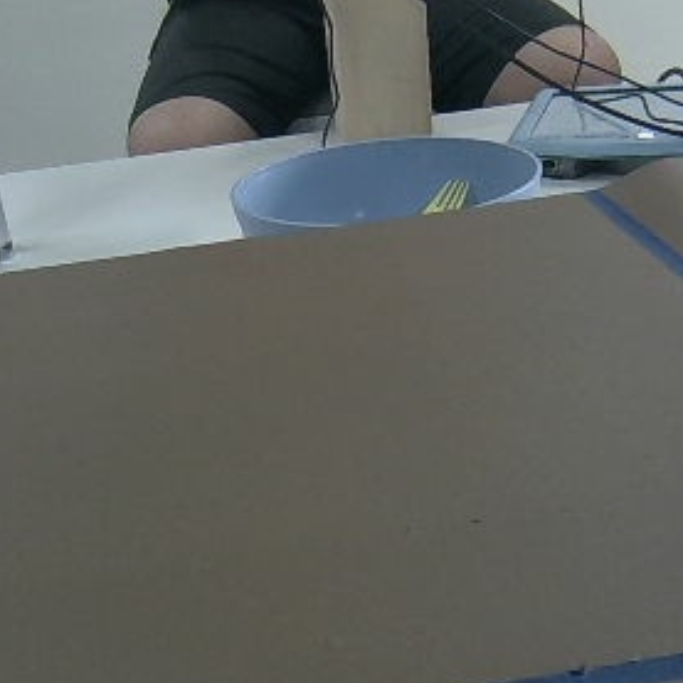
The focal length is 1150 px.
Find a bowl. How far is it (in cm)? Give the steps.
Location: (373, 178)
Endpoints: (232, 199), (535, 159)
Apparent size = sqrt((535 - 232)^2 + (199 - 159)^2) = 306 px
Real size: about 19.6 cm
Depth = focal length * real size / apparent size = 1150 * 19.6 / 306 = 73.7 cm
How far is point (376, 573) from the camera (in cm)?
34.4
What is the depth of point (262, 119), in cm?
132.7
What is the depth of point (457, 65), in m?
1.378
